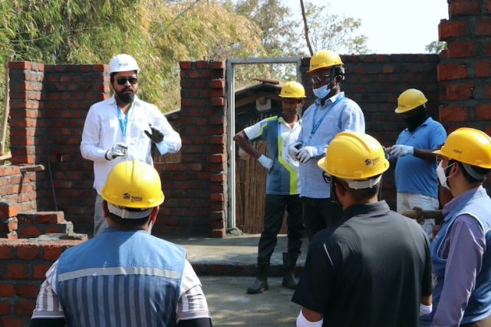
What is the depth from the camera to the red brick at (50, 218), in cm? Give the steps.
Edges: (37, 217), (64, 217)
Actual span parallel to the image plane ≈ 25.1 cm
Apparent span = 64 - 37 = 27 px
Focal length ≈ 770 px
Distance = focal length * actual span / apparent span = 770 * 25.1 / 27 = 715.8 cm
